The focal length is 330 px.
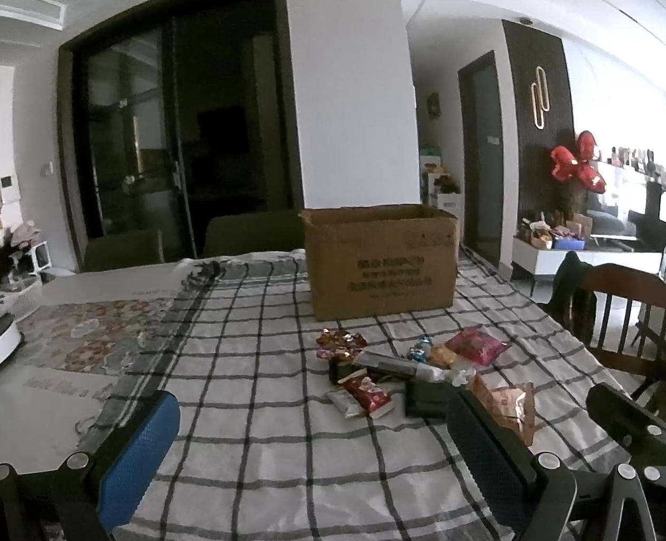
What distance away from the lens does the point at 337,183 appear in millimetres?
1601

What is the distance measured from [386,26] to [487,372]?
5.663ft

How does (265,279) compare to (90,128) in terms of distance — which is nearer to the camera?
(265,279)

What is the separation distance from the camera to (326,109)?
1479 mm

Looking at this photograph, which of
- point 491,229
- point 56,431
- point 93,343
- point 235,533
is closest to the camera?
point 235,533

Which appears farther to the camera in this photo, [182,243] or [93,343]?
[182,243]

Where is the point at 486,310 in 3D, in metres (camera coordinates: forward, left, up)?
(0.498, -0.257, -0.061)

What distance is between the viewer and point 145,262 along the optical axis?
0.94m

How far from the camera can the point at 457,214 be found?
3.62 metres

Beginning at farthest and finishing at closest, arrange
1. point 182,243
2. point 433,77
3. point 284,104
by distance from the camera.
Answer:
point 433,77 > point 182,243 > point 284,104

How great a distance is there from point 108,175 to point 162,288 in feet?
5.03

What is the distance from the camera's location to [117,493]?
0.172 ft

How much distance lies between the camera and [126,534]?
0.493ft

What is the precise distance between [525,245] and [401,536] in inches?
101.25

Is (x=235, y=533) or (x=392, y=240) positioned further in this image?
(x=392, y=240)

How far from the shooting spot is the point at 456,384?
0.31m

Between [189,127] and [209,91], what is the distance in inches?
9.38

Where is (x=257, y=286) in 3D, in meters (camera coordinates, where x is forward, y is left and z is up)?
(0.663, 0.157, -0.032)

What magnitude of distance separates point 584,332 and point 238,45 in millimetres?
2037

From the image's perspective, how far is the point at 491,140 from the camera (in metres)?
2.84

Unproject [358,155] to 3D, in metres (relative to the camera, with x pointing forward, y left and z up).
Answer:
(1.560, -0.132, 0.582)

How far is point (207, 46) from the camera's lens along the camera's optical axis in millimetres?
1468

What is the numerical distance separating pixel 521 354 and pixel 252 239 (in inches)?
31.63
